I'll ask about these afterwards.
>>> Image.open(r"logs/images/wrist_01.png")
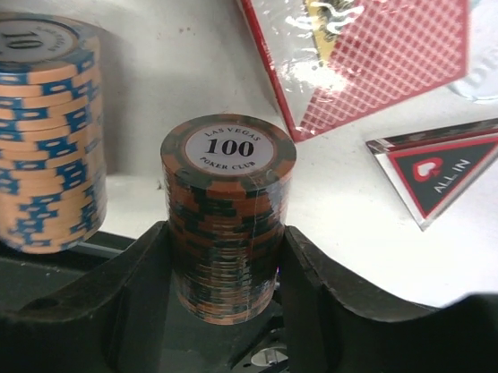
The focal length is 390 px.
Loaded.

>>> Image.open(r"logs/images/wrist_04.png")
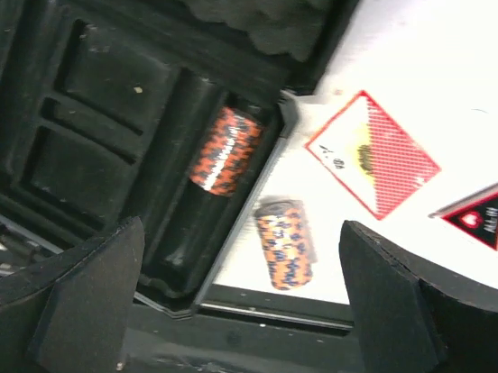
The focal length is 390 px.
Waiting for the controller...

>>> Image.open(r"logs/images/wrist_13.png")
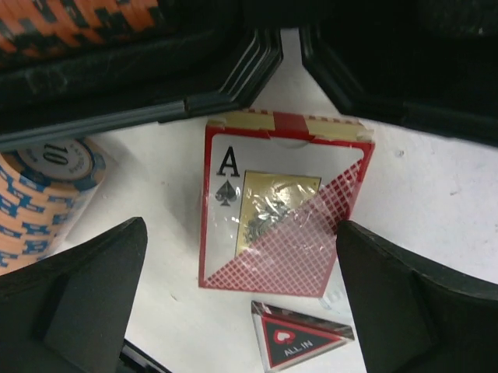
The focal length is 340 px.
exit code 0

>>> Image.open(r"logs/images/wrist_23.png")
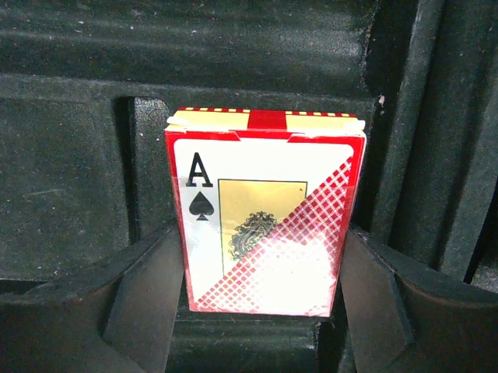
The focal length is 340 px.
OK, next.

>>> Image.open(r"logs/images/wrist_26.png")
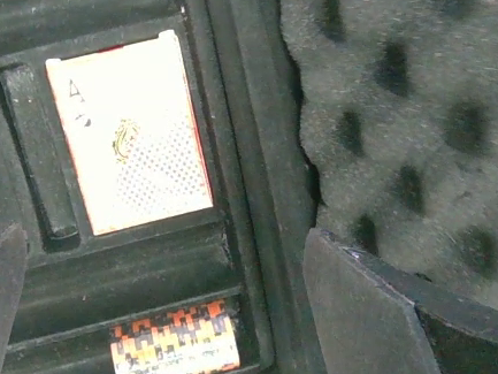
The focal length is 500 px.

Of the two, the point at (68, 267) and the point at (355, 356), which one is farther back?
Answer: the point at (68, 267)
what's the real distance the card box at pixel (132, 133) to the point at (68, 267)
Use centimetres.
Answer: about 8.9 cm
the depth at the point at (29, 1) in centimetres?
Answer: about 23.7 cm
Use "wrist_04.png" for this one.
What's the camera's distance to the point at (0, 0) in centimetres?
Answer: about 34.6 cm
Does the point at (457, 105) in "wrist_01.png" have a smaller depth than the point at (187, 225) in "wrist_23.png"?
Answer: no
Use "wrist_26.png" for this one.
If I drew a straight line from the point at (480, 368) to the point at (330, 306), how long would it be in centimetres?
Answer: about 6.0 cm
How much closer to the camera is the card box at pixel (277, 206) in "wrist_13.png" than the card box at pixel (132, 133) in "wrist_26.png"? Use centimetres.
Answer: 10.2 cm
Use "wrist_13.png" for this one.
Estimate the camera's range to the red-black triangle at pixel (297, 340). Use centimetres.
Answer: about 21.8 cm
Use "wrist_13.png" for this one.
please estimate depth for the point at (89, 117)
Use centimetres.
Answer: about 9.4 cm
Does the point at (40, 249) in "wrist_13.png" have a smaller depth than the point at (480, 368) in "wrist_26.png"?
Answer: no
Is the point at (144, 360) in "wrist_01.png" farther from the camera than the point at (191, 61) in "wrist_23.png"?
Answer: no
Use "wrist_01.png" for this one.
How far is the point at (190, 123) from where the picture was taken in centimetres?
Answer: about 12.2 cm
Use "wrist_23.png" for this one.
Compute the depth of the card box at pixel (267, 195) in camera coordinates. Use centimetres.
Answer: about 11.6 cm
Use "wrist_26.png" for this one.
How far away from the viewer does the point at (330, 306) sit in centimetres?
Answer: about 12.9 cm
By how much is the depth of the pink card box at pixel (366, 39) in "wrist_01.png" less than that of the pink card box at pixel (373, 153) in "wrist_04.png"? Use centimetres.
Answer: 19.5 cm
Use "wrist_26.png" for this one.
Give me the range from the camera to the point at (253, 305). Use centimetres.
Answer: about 27.6 cm
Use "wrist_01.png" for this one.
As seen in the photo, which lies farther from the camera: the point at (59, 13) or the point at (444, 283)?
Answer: the point at (444, 283)
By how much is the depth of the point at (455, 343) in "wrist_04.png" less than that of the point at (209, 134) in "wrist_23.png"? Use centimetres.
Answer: 3.6 cm
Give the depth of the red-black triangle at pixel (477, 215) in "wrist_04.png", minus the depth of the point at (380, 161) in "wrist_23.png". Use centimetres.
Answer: 20.2 cm
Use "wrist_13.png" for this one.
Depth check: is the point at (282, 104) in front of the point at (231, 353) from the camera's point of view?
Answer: yes
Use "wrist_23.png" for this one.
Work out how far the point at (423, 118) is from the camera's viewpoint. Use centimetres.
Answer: about 11.2 cm
